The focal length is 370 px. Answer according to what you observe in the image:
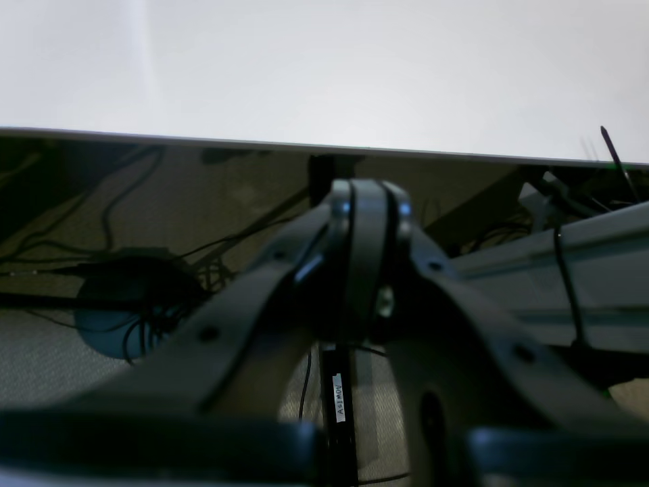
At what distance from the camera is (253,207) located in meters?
0.966

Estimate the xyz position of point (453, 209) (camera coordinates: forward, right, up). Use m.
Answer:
(1.004, 0.366, 0.096)

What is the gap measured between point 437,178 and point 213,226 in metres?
0.616

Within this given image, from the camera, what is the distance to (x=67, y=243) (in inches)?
35.23

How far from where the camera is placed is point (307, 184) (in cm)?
99.1

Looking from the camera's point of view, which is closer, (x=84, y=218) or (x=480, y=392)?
(x=480, y=392)

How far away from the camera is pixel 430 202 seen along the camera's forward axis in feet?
3.281

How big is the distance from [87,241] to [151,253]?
140 mm

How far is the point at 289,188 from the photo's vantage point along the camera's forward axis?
987 millimetres

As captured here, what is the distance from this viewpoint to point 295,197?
3.226 feet

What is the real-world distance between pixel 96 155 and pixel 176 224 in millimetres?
256

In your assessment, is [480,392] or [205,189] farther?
[205,189]

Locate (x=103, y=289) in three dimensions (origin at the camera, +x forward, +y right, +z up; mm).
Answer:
(877, -495, -105)

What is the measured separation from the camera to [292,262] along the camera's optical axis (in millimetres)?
87

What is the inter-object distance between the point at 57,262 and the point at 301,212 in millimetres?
558

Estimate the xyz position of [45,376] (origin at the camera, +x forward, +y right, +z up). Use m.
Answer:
(0.846, -0.598, -0.287)

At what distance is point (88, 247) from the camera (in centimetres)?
89.7

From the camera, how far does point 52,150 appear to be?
36.94 inches

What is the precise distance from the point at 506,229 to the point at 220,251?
2.568 ft

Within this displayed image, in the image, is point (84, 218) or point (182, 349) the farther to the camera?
point (84, 218)

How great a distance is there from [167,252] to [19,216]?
0.326m
